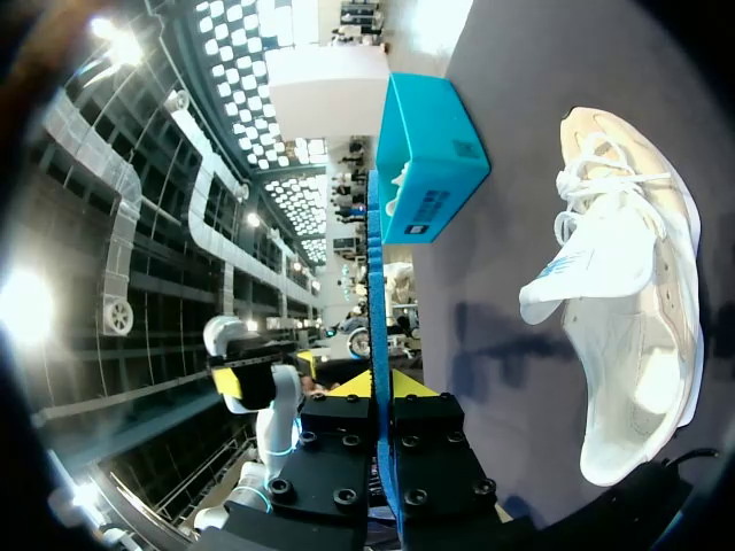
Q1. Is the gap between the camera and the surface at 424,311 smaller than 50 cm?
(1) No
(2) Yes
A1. 1

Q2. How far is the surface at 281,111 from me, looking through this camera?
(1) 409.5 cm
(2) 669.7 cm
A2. 1

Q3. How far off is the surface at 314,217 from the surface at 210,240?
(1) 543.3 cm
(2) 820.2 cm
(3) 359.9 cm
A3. 3

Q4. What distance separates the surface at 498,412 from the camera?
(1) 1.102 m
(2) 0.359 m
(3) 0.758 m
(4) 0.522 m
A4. 2

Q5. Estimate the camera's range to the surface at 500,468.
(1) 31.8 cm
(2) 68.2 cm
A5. 1

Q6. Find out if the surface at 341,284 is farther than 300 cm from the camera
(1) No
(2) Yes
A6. 2

